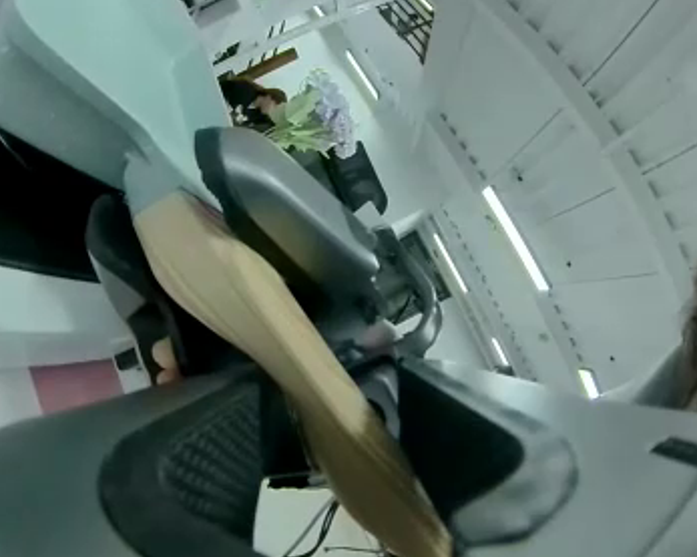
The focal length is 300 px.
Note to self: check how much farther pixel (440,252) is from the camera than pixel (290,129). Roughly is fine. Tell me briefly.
Around 4.6 m, I think.

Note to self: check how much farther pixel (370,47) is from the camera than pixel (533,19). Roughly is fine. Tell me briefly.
Around 2.5 m, I think.

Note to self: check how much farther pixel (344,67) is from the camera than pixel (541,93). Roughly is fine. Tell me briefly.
Around 2.4 m, I think.

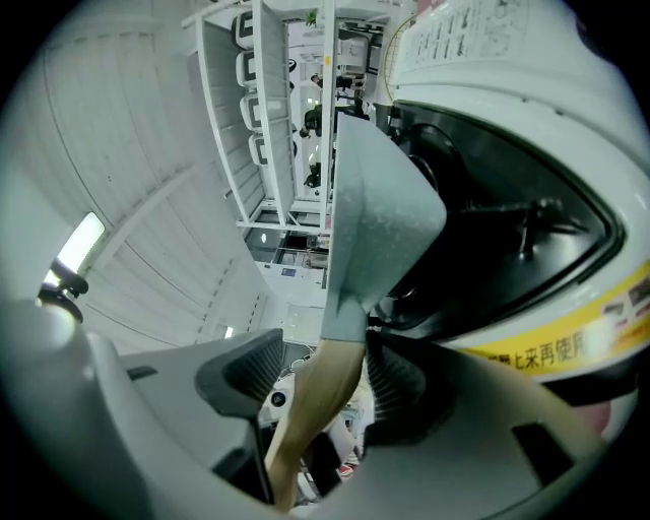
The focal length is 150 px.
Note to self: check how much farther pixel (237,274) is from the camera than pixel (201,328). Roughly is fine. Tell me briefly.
Around 1.0 m, I think.

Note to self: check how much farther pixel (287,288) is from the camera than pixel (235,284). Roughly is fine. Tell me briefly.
Around 1.7 m, I think.

